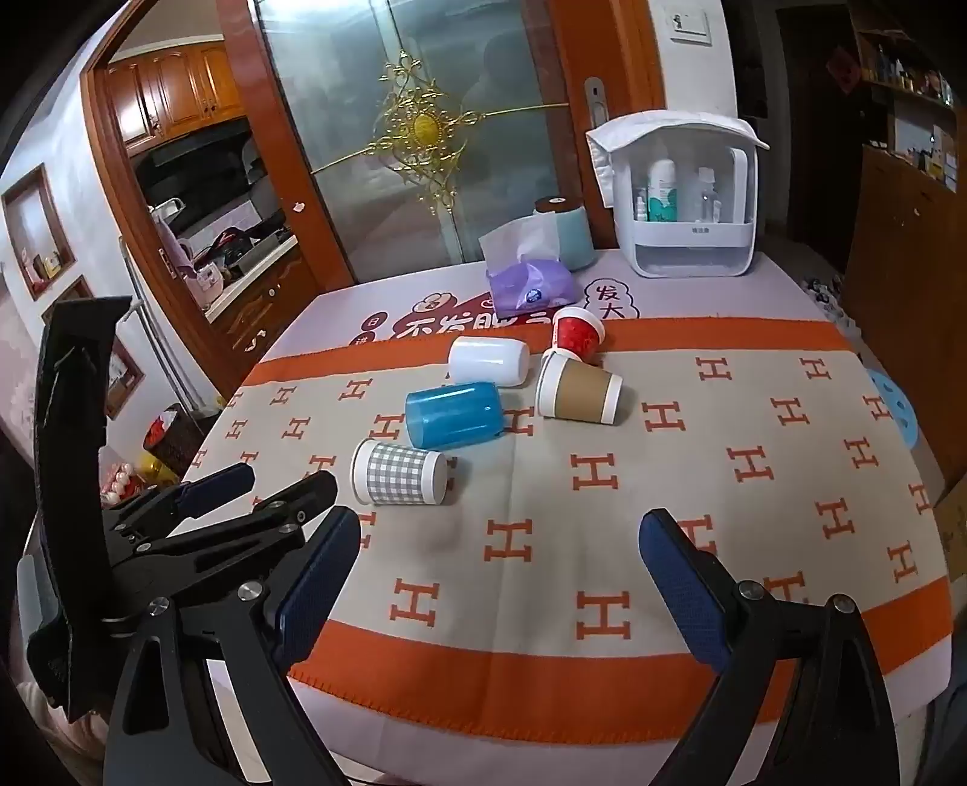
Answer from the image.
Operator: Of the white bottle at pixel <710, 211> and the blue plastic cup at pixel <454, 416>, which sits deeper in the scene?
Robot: white bottle
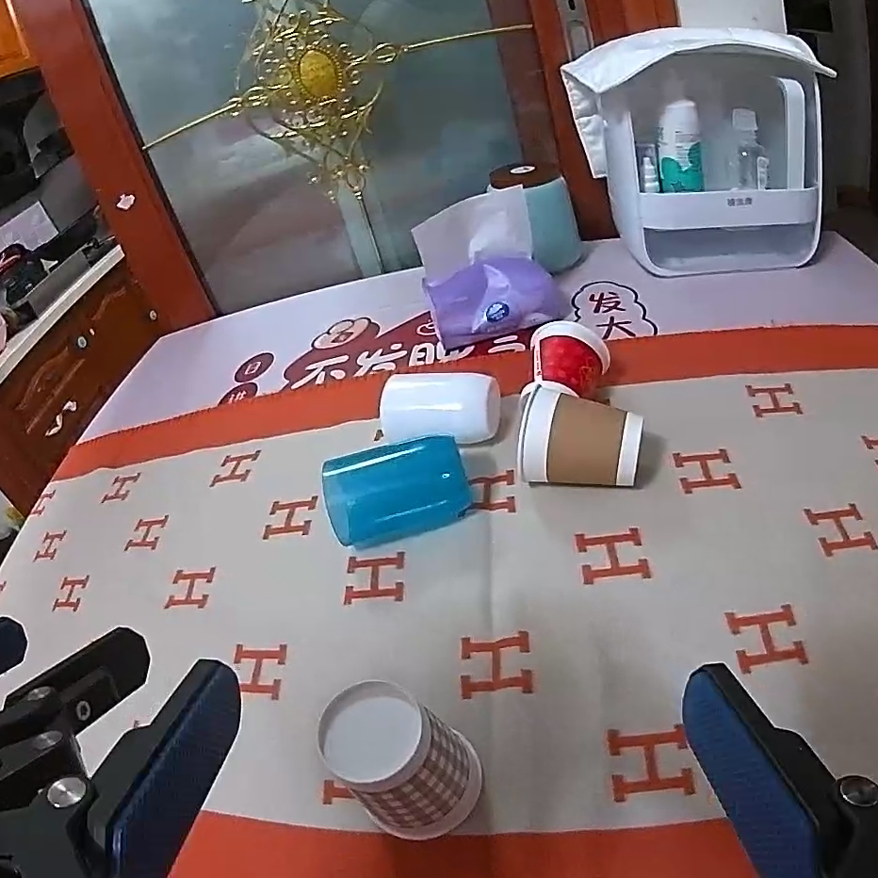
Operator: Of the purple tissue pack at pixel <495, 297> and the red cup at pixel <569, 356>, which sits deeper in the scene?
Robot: purple tissue pack
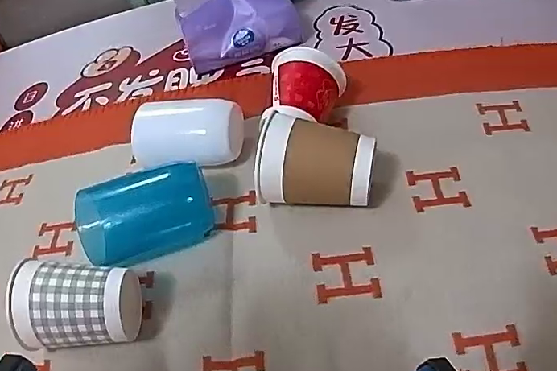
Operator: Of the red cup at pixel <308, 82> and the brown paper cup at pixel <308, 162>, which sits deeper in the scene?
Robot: red cup
